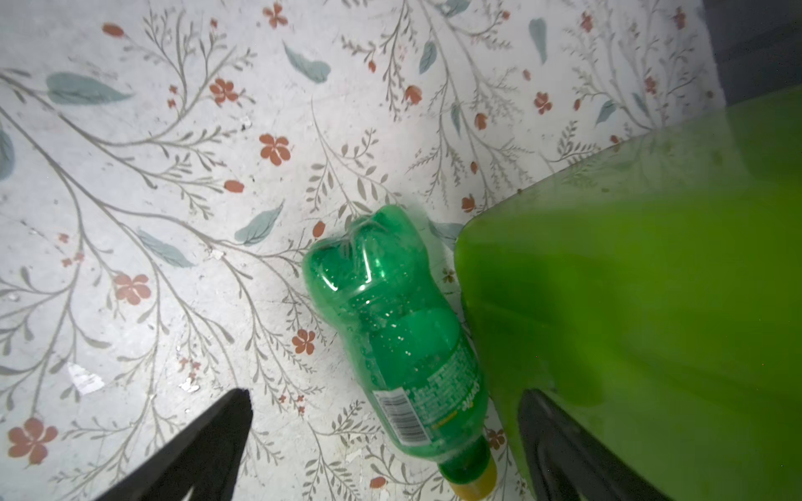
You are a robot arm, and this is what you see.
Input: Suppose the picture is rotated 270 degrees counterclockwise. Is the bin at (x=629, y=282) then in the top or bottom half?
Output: bottom
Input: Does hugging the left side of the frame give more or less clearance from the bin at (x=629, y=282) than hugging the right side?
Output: more
